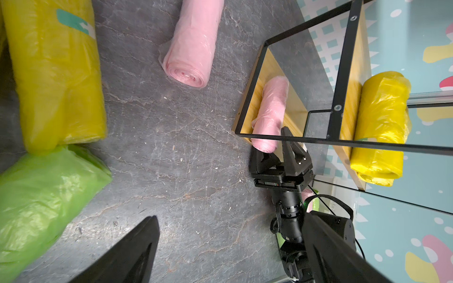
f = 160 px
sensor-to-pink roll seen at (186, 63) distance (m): 0.190
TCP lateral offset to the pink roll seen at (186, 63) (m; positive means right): -0.051
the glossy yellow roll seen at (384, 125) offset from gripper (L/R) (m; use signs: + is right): +0.198
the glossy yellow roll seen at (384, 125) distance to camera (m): 0.200
